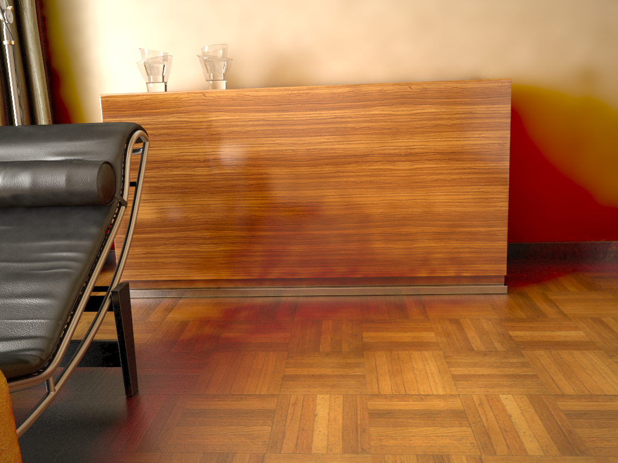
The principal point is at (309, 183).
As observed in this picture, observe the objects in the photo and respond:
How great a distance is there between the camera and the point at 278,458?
4.24 ft

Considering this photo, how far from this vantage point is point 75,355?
133 centimetres

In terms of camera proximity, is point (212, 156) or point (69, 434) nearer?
point (69, 434)

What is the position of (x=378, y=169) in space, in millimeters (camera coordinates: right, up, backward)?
(284, 57, -2192)

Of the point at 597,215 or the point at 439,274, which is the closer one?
the point at 439,274

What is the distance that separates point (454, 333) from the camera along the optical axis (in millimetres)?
1917

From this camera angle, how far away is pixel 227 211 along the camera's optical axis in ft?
7.43

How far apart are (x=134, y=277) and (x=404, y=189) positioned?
1233 mm

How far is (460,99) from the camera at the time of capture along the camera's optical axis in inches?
83.5

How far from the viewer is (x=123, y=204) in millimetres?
1617

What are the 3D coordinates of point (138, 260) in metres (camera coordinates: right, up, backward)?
(-0.74, -0.34, -2.33)

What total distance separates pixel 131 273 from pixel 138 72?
987 mm

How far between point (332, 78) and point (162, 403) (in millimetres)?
1628

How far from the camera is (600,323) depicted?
1.95 metres

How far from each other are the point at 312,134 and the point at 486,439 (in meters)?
1.27

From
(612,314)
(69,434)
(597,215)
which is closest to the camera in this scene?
(69,434)

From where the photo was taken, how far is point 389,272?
2.26 m

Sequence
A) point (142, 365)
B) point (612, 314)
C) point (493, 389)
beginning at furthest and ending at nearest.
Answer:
point (612, 314)
point (142, 365)
point (493, 389)

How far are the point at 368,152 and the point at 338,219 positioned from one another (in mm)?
306

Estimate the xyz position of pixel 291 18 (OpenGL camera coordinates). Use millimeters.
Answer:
(-82, 787, -2536)

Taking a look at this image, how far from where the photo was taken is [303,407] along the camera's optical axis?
1.50 meters

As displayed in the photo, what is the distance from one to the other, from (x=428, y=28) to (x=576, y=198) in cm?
110

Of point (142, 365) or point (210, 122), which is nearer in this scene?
point (142, 365)
